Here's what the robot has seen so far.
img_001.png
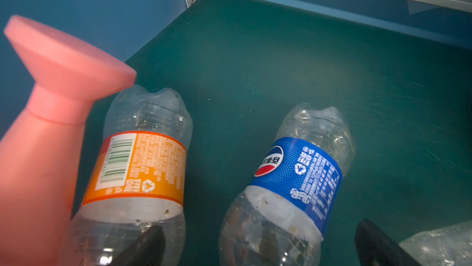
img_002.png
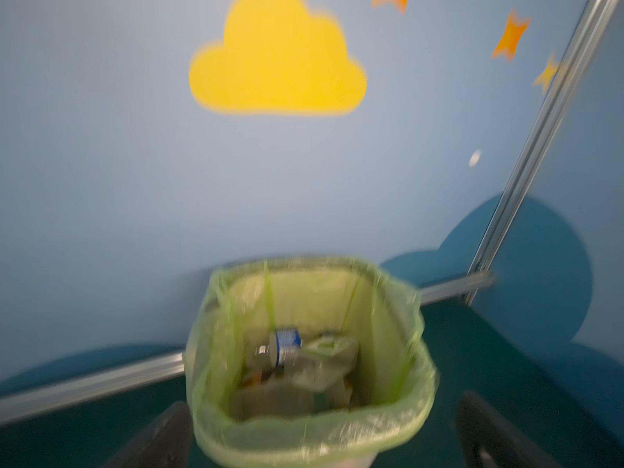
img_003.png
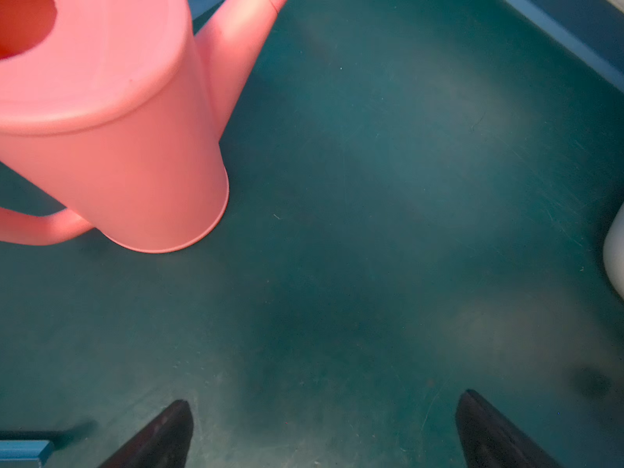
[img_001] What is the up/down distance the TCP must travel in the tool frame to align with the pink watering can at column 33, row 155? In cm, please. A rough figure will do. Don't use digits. Four centimetres up.
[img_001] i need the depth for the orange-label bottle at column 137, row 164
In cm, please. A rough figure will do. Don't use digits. Eleven centimetres.
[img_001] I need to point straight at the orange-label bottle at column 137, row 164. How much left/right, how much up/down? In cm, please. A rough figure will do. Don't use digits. Seven centimetres to the left and one centimetre up.
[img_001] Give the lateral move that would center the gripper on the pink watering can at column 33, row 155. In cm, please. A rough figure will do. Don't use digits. Nine centimetres to the left.
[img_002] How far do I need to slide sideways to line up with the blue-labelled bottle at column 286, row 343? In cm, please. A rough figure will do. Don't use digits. Five centimetres to the left.
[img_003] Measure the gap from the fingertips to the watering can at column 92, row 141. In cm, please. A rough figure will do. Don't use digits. Eleven centimetres.
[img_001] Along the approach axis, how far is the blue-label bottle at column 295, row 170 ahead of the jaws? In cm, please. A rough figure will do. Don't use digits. Three centimetres.
